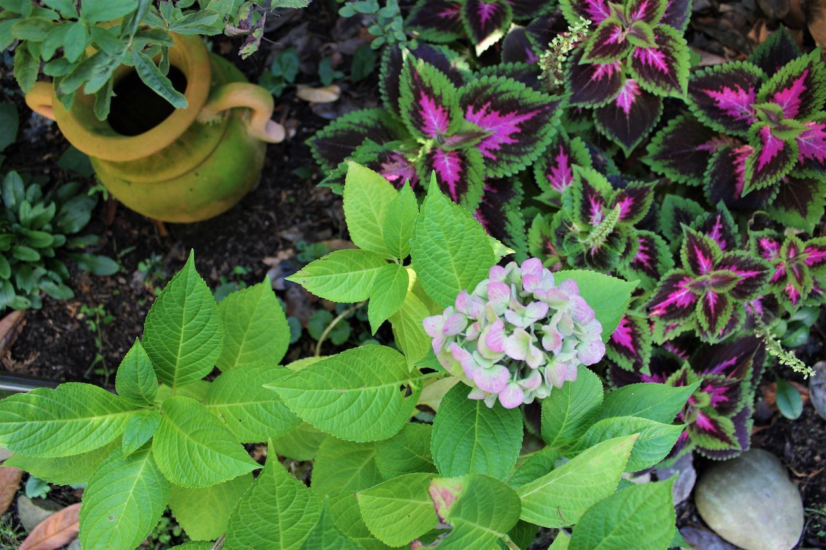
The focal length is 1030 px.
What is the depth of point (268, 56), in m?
1.350
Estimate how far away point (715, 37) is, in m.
1.268
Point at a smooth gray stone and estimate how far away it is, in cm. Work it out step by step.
Pixel: (751, 502)
Endpoints: (704, 471), (801, 532)
Span in the image = √((801 − 704)² + (532 − 471)²) = 115 px
True span ≈ 13.1 cm
Distance = focal length × true span / span in the image = 1030 × 13.1 / 115 = 117.3 cm
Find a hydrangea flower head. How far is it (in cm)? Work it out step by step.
Pixel: (516, 335)
Endpoints: (433, 349), (599, 322)
Span in the image = √((599 − 433)² + (349 − 322)²) = 168 px
True span ≈ 11.9 cm
Distance = focal length × true span / span in the image = 1030 × 11.9 / 168 = 73.0 cm
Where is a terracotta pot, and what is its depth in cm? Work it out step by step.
Pixel: (177, 144)
Endpoints: (35, 111), (283, 134)
Span in the image = √((283 − 35)² + (134 − 111)²) = 249 px
True span ≈ 27.1 cm
Distance = focal length × true span / span in the image = 1030 × 27.1 / 249 = 112.1 cm
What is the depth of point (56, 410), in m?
0.799
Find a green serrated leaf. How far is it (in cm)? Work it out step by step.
Pixel: (183, 329)
Endpoints: (173, 392), (190, 253)
Span in the image = √((190 − 173)² + (392 − 253)²) = 140 px
True span ≈ 11.4 cm
Distance = focal length × true span / span in the image = 1030 × 11.4 / 140 = 83.9 cm
